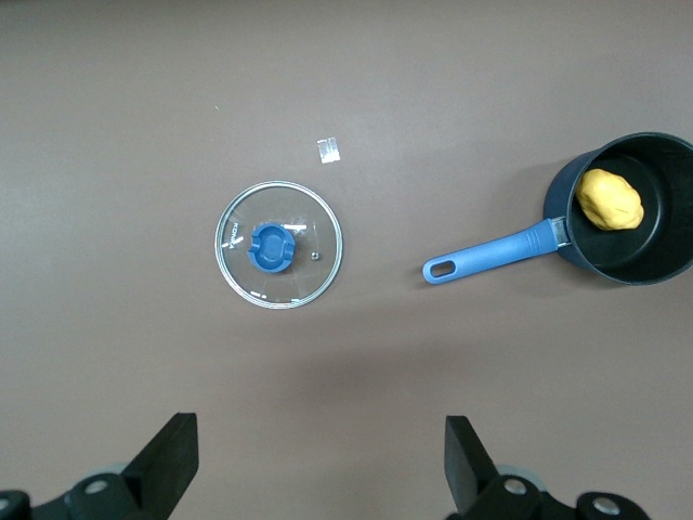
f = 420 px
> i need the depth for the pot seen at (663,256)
Its depth is about 50.7 centimeters.
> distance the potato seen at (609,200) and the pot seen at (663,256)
Roughly 10.8 centimeters.
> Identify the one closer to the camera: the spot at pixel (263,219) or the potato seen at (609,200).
The potato seen at (609,200) is nearer.
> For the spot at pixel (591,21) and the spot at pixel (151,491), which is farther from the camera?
Probably the spot at pixel (591,21).
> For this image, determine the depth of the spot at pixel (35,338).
Roughly 59.2 centimeters.
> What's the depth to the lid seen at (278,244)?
That's 51.8 centimeters.
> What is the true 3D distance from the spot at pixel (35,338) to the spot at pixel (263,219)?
roughly 37.3 centimeters
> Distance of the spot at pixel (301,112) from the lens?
It's roughly 54.8 centimeters from the lens.
